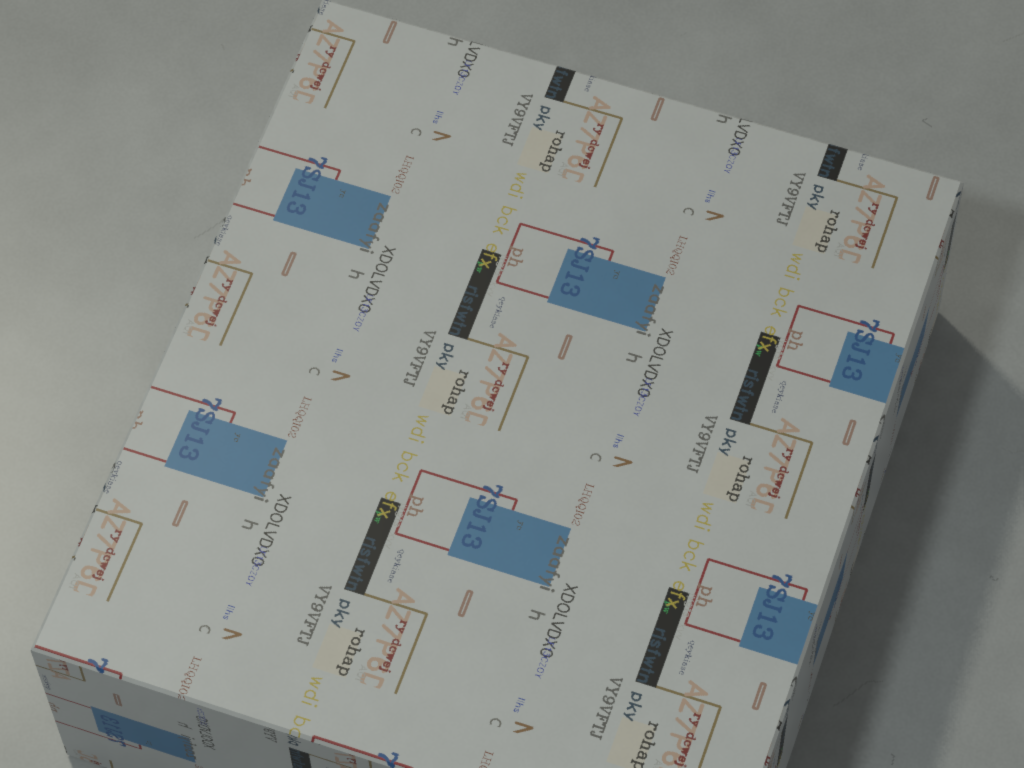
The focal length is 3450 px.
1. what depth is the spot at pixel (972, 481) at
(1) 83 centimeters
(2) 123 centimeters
1
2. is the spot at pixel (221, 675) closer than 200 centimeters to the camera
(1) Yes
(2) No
1
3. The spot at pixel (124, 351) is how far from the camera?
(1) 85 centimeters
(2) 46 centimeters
1
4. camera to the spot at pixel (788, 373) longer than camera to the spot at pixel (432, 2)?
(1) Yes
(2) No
2
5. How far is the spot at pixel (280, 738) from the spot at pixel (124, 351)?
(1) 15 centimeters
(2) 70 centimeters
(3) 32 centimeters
1
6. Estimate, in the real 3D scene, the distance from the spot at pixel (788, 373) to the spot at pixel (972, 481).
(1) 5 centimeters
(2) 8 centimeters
2
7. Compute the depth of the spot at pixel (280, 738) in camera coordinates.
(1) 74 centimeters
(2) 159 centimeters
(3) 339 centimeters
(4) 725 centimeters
1
